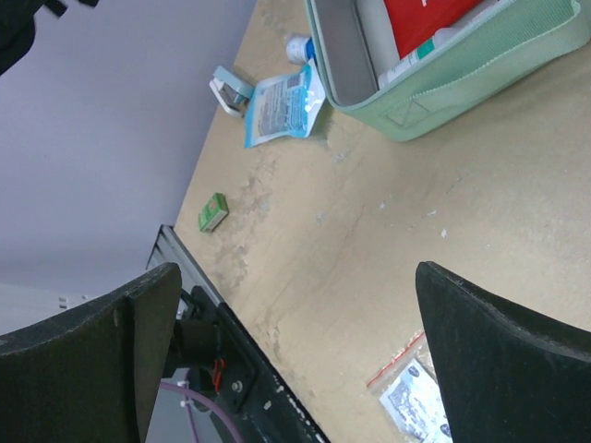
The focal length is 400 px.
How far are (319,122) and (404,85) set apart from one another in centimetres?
19.2

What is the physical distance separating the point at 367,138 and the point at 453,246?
0.150 m

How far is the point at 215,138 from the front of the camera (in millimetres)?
673

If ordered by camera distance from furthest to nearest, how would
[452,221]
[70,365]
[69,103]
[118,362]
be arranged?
[69,103], [452,221], [118,362], [70,365]

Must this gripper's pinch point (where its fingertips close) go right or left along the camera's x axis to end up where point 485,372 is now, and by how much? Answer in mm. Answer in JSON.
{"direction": "right", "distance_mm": 44}

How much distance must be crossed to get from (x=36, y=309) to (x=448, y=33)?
0.435 m

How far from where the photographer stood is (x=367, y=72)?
40.4 cm

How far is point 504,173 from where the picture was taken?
0.305 meters

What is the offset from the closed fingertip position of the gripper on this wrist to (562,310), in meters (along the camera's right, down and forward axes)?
(0.177, 0.042, 0.111)

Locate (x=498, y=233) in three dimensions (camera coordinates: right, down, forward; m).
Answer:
(0.154, 0.009, 0.301)

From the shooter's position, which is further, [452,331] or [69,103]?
[69,103]

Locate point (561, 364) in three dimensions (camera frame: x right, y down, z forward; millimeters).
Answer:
(45, 24, 65)

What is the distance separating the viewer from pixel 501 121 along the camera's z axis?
0.313 metres

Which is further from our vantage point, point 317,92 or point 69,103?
point 69,103

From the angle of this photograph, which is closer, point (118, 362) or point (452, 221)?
point (118, 362)

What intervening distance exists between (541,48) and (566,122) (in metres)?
0.060

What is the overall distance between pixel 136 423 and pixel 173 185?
661mm

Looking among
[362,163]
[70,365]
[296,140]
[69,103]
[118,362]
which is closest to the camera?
[70,365]

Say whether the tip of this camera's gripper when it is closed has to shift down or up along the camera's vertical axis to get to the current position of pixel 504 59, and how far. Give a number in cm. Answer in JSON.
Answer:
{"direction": "up", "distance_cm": 12.3}

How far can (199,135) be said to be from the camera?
2.344 ft

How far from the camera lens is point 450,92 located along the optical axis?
293 mm

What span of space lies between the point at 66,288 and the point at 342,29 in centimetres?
63.2

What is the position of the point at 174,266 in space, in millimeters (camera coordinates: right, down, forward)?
(-43, 16, 144)

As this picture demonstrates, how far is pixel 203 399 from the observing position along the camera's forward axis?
0.524 meters

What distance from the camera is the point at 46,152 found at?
60.1cm

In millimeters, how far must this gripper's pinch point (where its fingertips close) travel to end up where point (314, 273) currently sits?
297

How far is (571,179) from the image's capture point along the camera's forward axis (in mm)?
270
